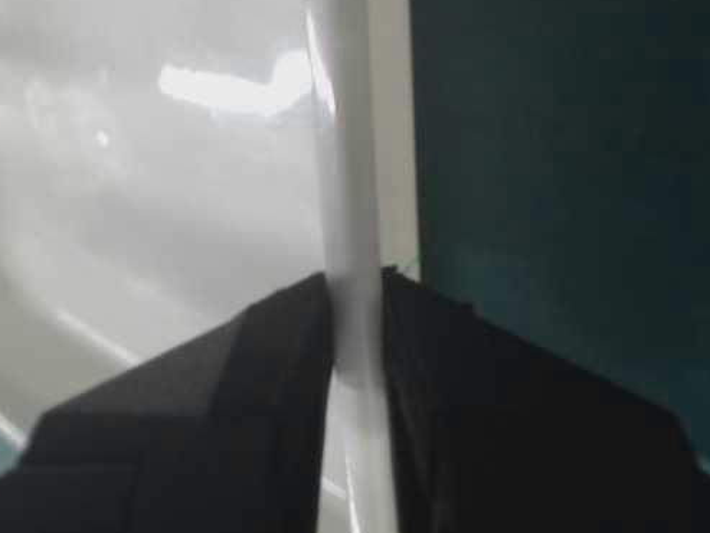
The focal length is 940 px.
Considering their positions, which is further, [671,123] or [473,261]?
[473,261]

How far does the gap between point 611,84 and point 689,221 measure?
2.5 cm

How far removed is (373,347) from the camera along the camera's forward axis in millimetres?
154

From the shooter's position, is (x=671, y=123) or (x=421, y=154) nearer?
(x=671, y=123)

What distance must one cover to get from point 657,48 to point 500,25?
1.16 inches

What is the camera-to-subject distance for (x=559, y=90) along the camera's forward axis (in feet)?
0.519

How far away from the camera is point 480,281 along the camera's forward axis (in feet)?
0.618

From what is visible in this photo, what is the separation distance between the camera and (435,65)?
0.176 metres

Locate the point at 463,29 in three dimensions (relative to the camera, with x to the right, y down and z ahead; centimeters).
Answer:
(1.9, -4.2, 16.8)

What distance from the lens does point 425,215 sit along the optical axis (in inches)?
7.57

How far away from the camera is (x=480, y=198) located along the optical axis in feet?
0.590

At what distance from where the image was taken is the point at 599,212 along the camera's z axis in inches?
6.34

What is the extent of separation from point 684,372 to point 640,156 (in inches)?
1.50

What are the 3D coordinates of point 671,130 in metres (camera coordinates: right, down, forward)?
(0.049, -0.021, 0.146)

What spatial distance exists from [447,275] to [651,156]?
0.183 ft

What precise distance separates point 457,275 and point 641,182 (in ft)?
0.162

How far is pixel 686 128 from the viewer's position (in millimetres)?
144

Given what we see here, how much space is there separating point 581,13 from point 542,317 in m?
0.058

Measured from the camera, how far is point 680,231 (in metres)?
0.151

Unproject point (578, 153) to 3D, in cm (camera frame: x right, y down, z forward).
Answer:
(3.8, -1.9, 16.0)

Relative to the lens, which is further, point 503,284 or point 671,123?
point 503,284
